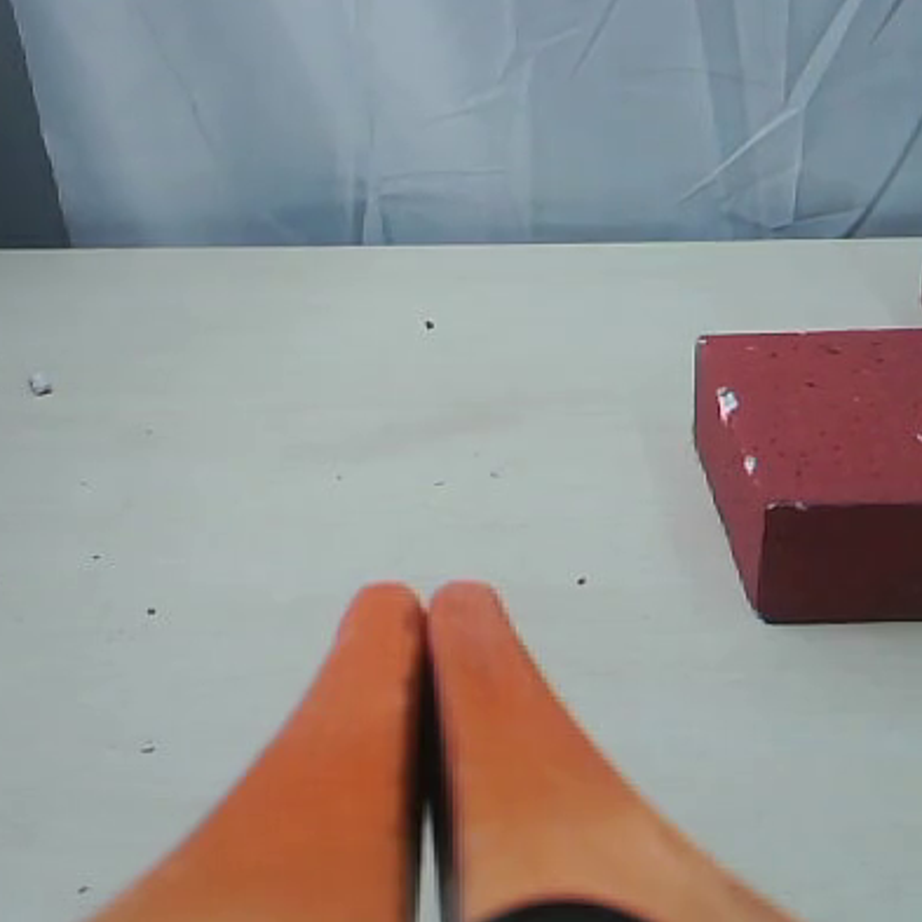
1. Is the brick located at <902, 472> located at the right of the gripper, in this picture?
Yes
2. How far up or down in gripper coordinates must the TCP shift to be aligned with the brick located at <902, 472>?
9.5 centimetres down
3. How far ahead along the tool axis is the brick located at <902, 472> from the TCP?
About 24.7 centimetres
